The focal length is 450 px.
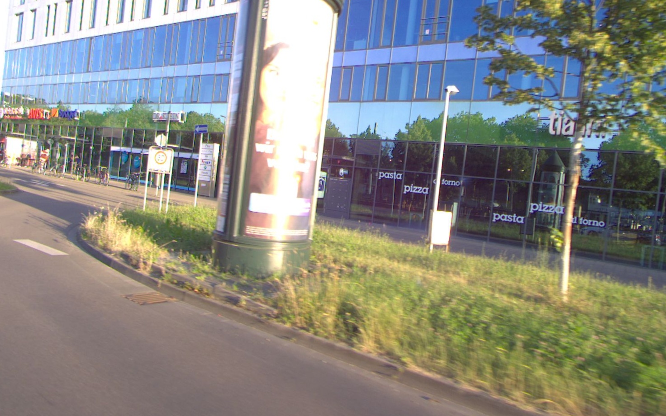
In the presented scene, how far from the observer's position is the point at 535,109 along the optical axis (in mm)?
7025

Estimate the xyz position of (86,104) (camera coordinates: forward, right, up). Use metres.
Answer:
(36.02, -19.51, 7.92)

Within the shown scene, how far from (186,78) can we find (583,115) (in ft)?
87.9

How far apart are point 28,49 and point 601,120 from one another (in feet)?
165

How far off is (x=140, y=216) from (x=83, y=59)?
3156 centimetres

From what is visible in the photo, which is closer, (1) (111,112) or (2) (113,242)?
(2) (113,242)

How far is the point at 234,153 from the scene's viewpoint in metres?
6.43

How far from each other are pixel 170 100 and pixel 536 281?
2709cm

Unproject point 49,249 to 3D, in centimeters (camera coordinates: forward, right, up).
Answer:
(758, -467, -66)

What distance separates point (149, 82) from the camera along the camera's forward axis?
3130 centimetres

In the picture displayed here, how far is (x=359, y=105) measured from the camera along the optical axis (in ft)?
69.9

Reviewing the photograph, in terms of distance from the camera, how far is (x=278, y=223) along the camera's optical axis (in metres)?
6.39

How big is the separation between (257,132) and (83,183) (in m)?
26.3

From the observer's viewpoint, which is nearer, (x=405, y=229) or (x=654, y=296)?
(x=654, y=296)

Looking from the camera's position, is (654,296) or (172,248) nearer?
(172,248)

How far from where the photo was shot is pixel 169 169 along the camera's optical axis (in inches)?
509

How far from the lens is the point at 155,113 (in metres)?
30.3

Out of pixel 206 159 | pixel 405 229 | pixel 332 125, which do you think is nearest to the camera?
pixel 405 229

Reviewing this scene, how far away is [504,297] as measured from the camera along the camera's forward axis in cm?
661

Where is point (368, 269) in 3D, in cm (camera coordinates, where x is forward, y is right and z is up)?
(696, 55, -92)

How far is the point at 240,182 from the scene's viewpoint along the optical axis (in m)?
6.35

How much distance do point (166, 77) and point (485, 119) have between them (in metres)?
21.8

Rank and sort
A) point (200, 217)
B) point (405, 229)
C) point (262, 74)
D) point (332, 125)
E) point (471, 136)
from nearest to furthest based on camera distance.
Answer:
1. point (262, 74)
2. point (200, 217)
3. point (471, 136)
4. point (405, 229)
5. point (332, 125)
